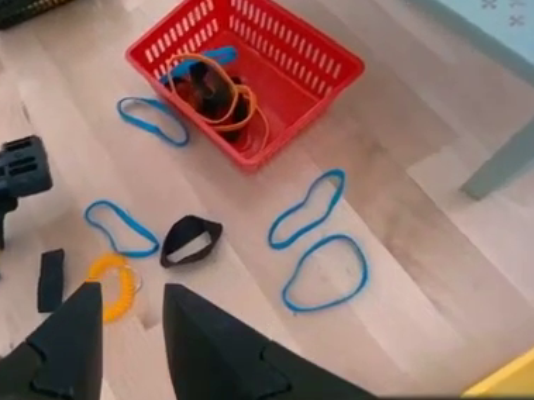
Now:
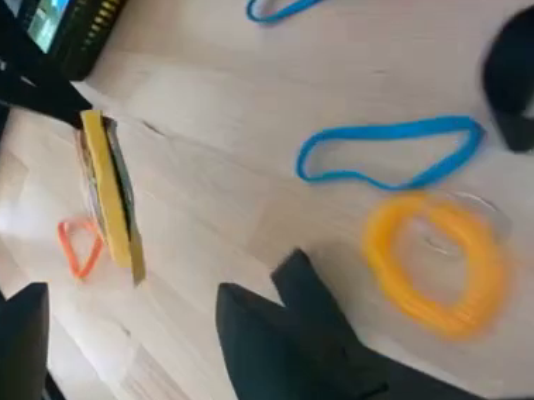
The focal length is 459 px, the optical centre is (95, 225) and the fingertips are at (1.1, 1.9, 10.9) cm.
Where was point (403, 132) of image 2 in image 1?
[136, 228]
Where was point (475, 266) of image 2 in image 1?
[121, 297]
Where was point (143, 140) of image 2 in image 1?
[15, 116]
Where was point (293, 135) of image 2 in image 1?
[98, 192]
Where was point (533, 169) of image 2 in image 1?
[160, 275]
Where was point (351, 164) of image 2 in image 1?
[110, 226]
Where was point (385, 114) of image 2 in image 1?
[137, 213]
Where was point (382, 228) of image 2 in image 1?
[102, 263]
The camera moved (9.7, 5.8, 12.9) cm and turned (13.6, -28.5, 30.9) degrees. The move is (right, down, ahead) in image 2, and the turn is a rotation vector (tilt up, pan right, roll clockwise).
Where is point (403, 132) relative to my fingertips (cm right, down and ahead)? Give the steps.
In image 1: (136, 228)
Lens distortion: small
Corrected for the turn = (136, 228) rotated by (-13.6, 28.5, -30.9) degrees = (420, 250)
Disparity in y = 250 - 132 = 118 px
Pixels from centre = 250 - 225 = 25 px
Depth = (focal length · move down - pixels from centre · move ahead) / disparity = (459 · 5.8 - 25 · 12.9) / 118 = (2662.2 - 322.5) / 118 = 2339.7 / 118 = 19.8 cm
Right of the camera ≈ 13.5 cm
Down from the camera ≈ -4.0 cm
From the fingertips = (right, down, depth) - fingertips = (13.5, -4.0, 19.8) - (1.1, 1.9, 10.9) = (12.4, -5.9, 8.9) cm
Between the fingers? no
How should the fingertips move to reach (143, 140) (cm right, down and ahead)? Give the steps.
In image 1: (15, 116)
Lens distortion: small
Corrected for the turn = (15, 116) rotated by (-13.6, 28.5, -30.9) degrees = (222, 217)
Disparity in x = 222 - 143 = 79 px
Pixels from centre = 222 - 95 = 127 px
Depth = (focal length · move right - pixels from centre · move ahead) / disparity = (459 · 9.7 - 127 · 12.9) / 79 = (4452.3 - 1638.3) / 79 = 2814 / 79 = 35.6 cm
Right of the camera = (x - centre x) · depth / focal length = (143 - 95) · 35.6 / 459 = 3.7 cm
Down from the camera = (y - centre y) · depth / focal length = (140 - 225) · 35.6 / 459 = -6.6 cm
From the fingertips = (right, down, depth) - fingertips = (3.7, -6.6, 35.6) - (1.1, 1.9, 10.9) = (2.6, -8.5, 24.7) cm
Between the fingers? no
